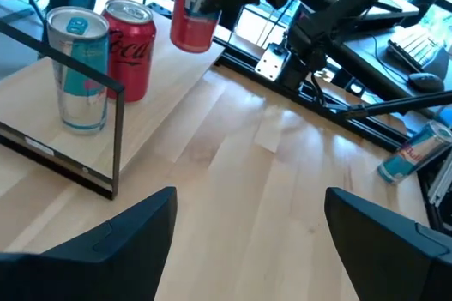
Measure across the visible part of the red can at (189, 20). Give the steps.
True span ≈ 5.9 cm
Edges: (173, 17), (216, 25)
Span in pixels = √((216 - 173)² + (25 - 17)²) = 44 px
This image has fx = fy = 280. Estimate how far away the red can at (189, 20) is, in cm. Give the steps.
Distance = focal length × true span / span in pixels = 280 × 5.9 / 44 = 37.5 cm
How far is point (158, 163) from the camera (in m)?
0.404
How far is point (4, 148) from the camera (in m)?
0.339
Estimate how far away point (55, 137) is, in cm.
32.2
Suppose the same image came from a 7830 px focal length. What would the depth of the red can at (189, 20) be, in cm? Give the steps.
Distance = focal length × true span / span in pixels = 7830 × 5.9 / 44 = 1049.9 cm
